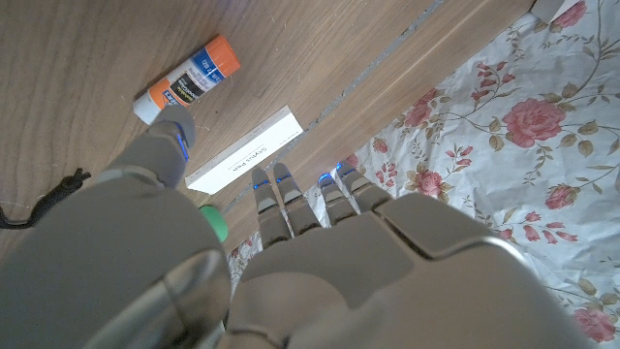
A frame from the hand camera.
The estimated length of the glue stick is 10.0 centimetres.
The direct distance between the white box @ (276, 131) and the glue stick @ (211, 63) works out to 14.5 centimetres.
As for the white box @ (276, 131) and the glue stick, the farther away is the white box.
